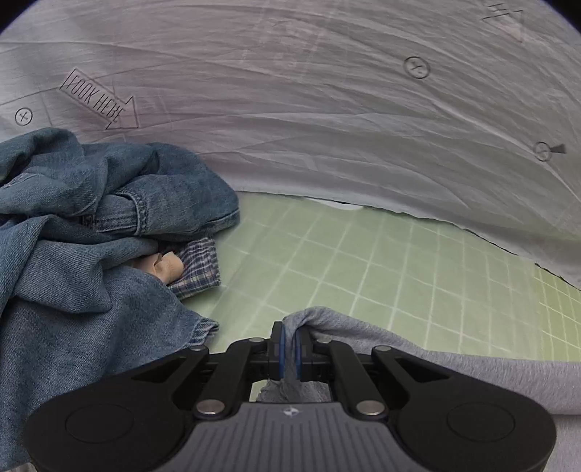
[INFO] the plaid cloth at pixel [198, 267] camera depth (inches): 9.0
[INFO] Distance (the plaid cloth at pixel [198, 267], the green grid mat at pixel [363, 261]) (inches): 6.5
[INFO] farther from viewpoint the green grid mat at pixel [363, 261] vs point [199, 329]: green grid mat at pixel [363, 261]
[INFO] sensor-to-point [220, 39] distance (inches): 9.1
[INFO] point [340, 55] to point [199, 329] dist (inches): 12.2
